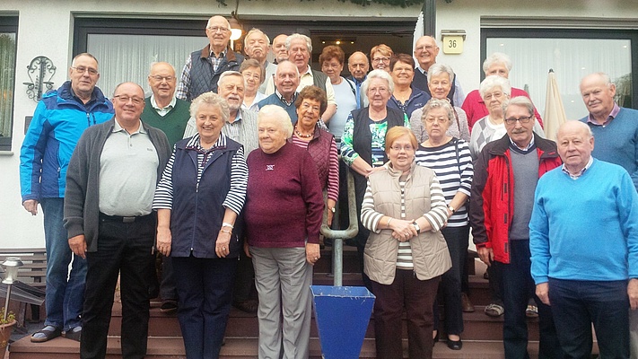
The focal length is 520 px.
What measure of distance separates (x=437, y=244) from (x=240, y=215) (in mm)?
1239

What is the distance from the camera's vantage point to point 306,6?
651cm

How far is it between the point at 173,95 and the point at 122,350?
182 cm

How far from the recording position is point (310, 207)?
10.5 feet

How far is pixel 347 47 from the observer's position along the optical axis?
7902 millimetres

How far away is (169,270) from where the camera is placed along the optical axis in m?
3.69

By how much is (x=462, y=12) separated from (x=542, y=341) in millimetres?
4465

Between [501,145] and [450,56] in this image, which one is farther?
[450,56]

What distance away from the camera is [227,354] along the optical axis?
3.47 m

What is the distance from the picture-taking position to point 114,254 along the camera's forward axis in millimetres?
3197

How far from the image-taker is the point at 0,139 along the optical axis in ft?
20.5

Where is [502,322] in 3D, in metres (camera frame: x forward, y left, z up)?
(3.76, -1.33, -1.04)

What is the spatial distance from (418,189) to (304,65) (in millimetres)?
1822

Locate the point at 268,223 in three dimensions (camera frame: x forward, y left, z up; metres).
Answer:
(3.16, 0.31, -0.27)

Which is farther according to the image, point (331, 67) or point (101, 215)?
point (331, 67)

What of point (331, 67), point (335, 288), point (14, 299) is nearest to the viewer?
point (335, 288)

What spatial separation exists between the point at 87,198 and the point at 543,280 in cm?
276

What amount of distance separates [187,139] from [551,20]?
545 centimetres

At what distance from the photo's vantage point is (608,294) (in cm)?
279

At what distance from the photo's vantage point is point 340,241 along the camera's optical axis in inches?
133

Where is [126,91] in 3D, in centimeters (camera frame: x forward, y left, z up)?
(325, 121, 55)

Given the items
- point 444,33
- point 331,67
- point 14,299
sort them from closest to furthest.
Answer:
point 14,299 < point 331,67 < point 444,33

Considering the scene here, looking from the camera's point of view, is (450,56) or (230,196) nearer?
(230,196)
